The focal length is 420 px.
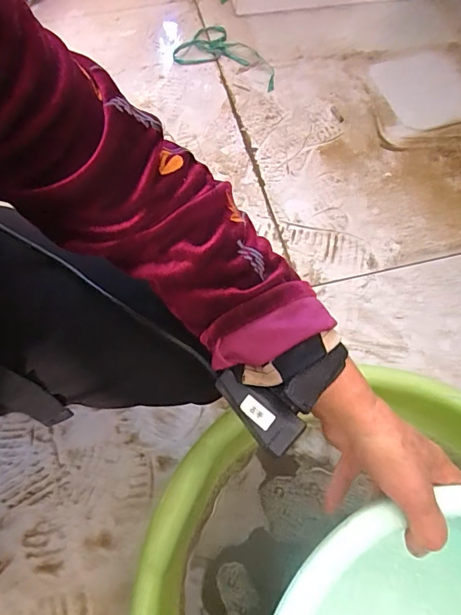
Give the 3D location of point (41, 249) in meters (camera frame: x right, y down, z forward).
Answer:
(-0.165, -0.051, 0.357)

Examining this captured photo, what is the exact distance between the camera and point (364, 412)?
0.969 feet

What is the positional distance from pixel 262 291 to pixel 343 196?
550 mm

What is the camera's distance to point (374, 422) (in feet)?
0.965

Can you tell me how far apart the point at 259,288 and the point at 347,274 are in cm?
45.2

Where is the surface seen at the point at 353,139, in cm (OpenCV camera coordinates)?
(24.1, -33.2, 82.0)

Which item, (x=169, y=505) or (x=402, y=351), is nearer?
(x=169, y=505)

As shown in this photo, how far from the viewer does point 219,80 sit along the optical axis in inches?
34.34

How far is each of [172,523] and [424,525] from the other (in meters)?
0.219

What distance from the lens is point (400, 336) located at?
67.5 cm

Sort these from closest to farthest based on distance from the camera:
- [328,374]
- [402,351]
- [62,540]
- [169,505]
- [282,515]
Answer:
1. [328,374]
2. [169,505]
3. [282,515]
4. [62,540]
5. [402,351]

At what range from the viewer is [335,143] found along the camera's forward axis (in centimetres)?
81.5

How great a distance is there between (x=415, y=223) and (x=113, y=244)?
2.048ft

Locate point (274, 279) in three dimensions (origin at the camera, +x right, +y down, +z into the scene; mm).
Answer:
(30, -20, 294)

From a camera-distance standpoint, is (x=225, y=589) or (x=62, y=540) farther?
(x=62, y=540)

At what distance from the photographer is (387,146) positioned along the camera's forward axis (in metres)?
0.829

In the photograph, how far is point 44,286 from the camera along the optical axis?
13.87 inches

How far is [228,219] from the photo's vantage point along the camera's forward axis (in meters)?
0.284

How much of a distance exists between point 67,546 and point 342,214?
64.5cm

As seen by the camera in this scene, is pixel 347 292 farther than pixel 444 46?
No

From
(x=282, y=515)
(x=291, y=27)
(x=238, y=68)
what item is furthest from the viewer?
(x=291, y=27)

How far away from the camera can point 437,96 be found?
913mm

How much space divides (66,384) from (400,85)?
3.062 ft
